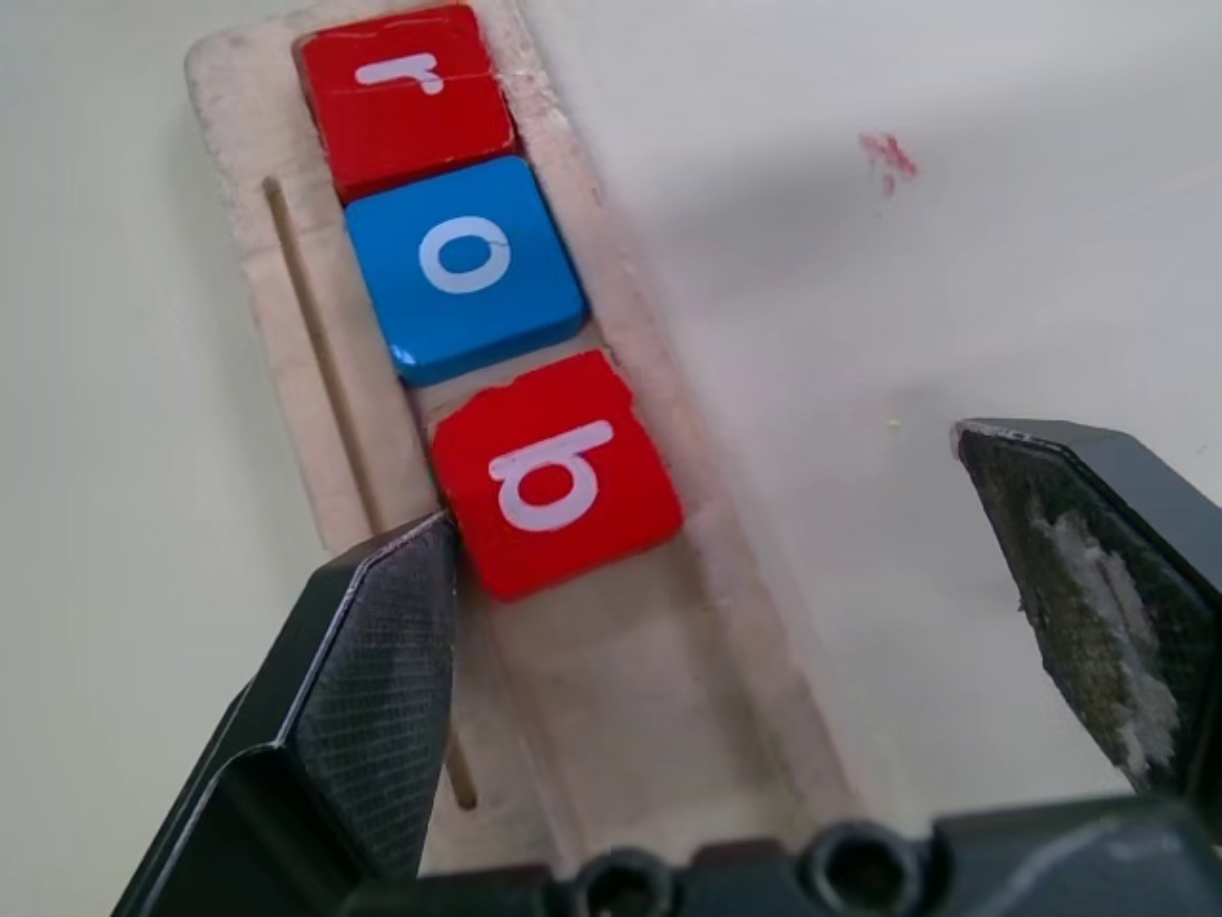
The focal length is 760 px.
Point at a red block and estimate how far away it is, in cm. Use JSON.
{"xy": [558, 488], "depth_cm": 10.8}
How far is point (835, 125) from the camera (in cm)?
13.6
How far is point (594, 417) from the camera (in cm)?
11.0
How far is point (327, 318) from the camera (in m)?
0.117
